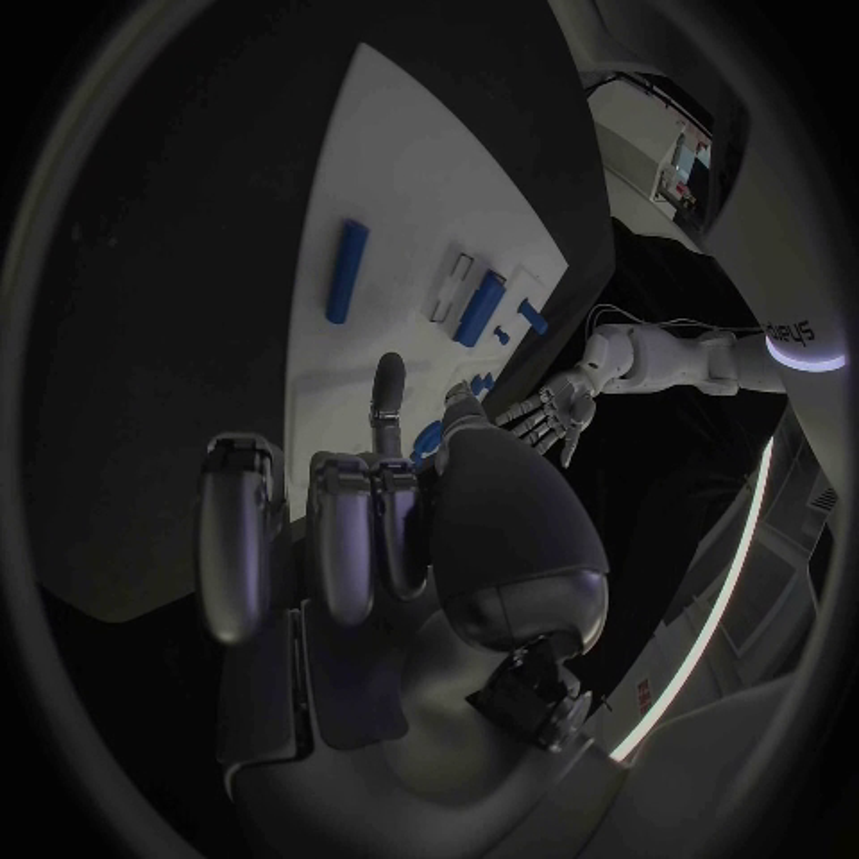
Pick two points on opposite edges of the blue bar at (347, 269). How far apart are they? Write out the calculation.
Physical span ≈ 4.9 cm
Edge pixels: (336, 322), (357, 222)
Span in pixels = √((357 − 336)² + (322 − 222)²) = 102 px
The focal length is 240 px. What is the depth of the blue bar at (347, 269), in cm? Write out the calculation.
Distance from the camera = focal length × physical span / span in pixels = 240 × 4.9 / 102 = 11.5 cm
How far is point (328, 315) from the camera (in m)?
0.134
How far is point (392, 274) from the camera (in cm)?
15.8
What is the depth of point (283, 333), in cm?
13.7
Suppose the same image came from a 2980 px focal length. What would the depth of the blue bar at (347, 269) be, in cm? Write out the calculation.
Distance from the camera = focal length × physical span / span in pixels = 2980 × 4.9 / 102 = 143.2 cm
